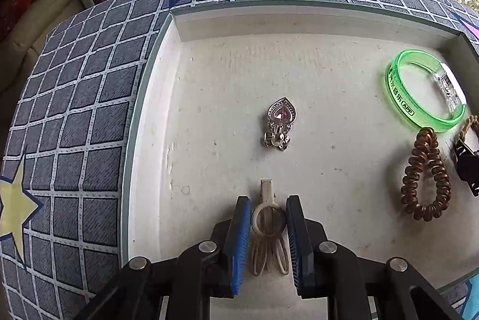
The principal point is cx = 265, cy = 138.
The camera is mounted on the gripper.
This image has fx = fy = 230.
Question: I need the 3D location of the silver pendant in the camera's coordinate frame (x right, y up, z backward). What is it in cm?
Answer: (0.8, 2.0, -14.3)

